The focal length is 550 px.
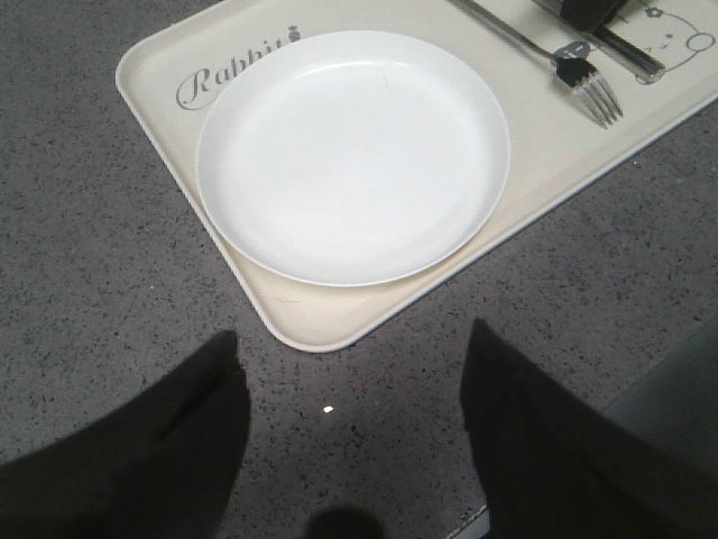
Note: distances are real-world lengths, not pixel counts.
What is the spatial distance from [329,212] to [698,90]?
241mm

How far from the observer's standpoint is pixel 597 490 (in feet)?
0.229

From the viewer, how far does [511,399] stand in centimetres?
9.6

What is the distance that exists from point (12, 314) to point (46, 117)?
0.144m

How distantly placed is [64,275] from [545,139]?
0.963 ft

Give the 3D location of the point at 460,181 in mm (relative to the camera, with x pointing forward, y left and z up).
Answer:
(322, -59, 37)

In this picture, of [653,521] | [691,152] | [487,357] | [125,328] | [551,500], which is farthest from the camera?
[691,152]

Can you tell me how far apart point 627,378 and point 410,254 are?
122 millimetres

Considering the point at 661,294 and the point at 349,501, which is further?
the point at 661,294

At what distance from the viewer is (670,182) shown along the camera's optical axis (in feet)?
1.034

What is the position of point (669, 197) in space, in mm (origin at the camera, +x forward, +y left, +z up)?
(311, -173, 27)

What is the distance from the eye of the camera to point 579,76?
1.123 feet

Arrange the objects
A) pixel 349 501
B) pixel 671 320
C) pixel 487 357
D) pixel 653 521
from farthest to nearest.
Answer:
pixel 671 320
pixel 349 501
pixel 487 357
pixel 653 521

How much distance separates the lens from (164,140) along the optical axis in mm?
355

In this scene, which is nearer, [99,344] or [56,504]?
[56,504]

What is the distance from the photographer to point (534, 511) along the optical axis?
8.6cm

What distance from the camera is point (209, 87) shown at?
37.5cm

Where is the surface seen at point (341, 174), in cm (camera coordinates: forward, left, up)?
(33.2, 1.1, 4.2)

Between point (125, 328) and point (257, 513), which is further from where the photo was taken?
point (125, 328)

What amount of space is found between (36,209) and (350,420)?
233 millimetres

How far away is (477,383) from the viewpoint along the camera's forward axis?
11.2cm

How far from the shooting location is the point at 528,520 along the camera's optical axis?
88 millimetres

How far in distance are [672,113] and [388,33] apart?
18.3 centimetres
